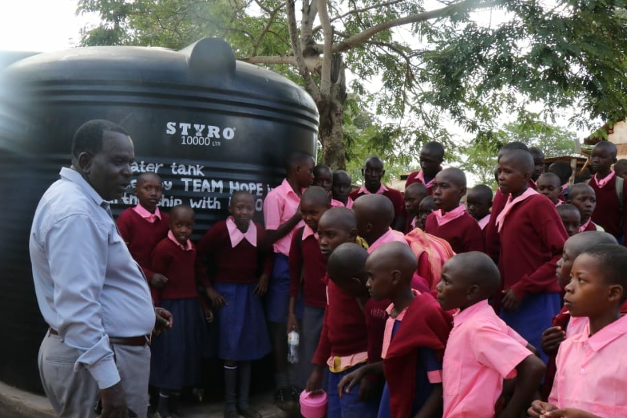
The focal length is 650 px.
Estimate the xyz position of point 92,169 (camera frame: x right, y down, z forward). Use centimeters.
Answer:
(-76, -14, 220)

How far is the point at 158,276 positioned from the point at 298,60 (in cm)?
600

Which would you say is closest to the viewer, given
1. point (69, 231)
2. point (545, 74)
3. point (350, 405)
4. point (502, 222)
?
point (69, 231)

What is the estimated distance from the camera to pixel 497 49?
6.71 meters

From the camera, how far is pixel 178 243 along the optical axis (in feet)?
13.4

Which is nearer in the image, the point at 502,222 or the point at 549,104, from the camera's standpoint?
the point at 502,222

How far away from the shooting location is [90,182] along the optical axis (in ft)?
7.31

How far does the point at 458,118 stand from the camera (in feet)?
32.8

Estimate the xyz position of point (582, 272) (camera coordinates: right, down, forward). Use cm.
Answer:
(86, 21, 212)

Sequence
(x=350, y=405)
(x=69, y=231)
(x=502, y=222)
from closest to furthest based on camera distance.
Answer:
(x=69, y=231) < (x=350, y=405) < (x=502, y=222)

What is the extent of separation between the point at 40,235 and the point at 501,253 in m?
2.66

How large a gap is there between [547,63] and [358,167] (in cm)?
946

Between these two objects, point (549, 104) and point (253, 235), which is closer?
point (253, 235)

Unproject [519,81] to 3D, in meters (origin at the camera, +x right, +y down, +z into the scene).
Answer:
(2.01, -1.24, 6.48)

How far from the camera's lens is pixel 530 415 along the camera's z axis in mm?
2203

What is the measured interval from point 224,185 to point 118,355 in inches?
93.5

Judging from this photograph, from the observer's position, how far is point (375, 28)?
9551 mm

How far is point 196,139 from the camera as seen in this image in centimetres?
435

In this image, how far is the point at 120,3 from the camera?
35.9 feet

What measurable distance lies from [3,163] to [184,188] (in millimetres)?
1323

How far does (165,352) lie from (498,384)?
233cm

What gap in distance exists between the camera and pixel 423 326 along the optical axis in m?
2.56

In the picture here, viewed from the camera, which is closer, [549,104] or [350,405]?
[350,405]
